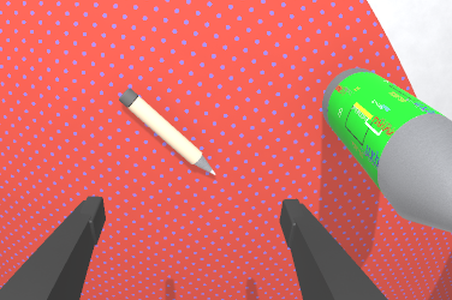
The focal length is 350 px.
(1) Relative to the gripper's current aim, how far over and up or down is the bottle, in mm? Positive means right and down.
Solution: (+114, -10)
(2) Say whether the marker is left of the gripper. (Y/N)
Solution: Y
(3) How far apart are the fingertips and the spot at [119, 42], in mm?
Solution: 180
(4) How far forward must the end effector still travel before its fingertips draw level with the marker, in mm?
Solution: 150
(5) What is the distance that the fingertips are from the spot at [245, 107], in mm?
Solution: 167
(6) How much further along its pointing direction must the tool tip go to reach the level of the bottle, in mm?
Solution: 20
